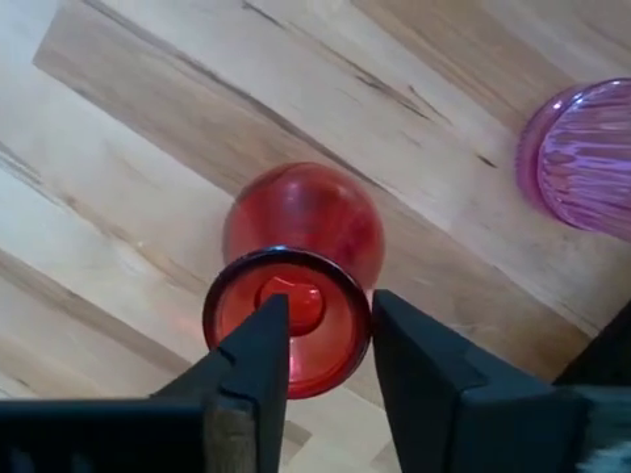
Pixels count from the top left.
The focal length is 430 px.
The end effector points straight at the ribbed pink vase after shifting 0.106 m right and 0.033 m up.
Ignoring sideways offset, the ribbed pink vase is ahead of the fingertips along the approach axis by 0.059 m.
